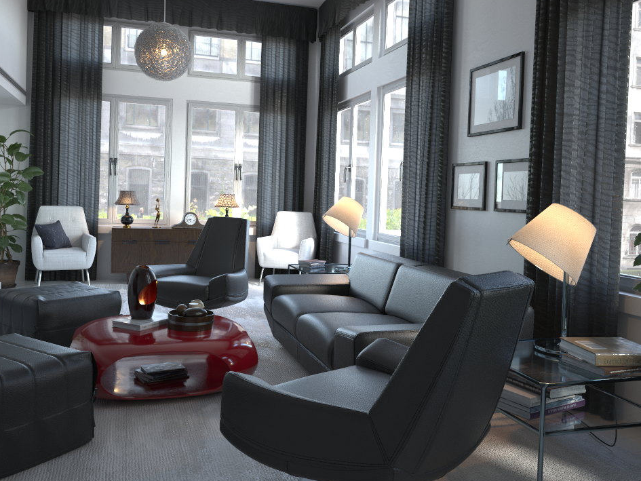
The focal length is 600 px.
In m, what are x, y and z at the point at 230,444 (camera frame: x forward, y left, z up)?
(2.45, 0.36, -0.82)

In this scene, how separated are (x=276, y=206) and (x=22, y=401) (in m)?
5.23

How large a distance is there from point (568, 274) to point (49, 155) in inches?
225

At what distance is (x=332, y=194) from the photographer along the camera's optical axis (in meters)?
6.64

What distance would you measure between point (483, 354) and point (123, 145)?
5.94m

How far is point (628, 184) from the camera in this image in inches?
115

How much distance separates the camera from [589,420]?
2.22 metres

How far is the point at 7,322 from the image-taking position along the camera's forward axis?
3655 mm

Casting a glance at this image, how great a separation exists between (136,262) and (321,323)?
3.83 meters

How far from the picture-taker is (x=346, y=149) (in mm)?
6710

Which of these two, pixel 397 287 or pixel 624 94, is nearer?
pixel 624 94

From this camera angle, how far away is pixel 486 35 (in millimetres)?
3966

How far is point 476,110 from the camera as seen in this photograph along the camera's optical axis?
4053 mm

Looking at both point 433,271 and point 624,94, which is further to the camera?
point 433,271

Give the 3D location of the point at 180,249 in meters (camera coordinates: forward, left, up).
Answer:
(6.56, 1.53, -0.10)

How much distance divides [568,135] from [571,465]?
161cm

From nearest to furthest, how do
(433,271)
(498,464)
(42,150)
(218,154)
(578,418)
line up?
1. (578,418)
2. (498,464)
3. (433,271)
4. (42,150)
5. (218,154)

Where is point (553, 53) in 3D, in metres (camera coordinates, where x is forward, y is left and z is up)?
(3.18, -1.25, 1.00)

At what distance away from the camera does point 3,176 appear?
564 centimetres

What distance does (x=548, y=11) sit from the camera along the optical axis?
3236mm

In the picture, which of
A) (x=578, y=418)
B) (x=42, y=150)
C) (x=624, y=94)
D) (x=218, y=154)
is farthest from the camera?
(x=218, y=154)

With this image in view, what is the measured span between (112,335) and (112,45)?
469 centimetres

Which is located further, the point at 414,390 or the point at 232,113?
the point at 232,113
